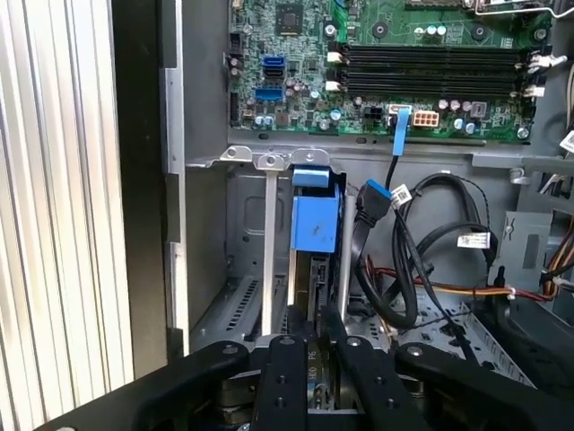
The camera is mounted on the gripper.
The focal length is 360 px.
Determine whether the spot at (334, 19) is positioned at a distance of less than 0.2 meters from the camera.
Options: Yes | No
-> No
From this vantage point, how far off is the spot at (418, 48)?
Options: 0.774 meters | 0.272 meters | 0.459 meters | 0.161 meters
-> 0.272 meters
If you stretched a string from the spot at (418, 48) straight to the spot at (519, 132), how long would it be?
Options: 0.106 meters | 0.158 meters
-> 0.106 meters
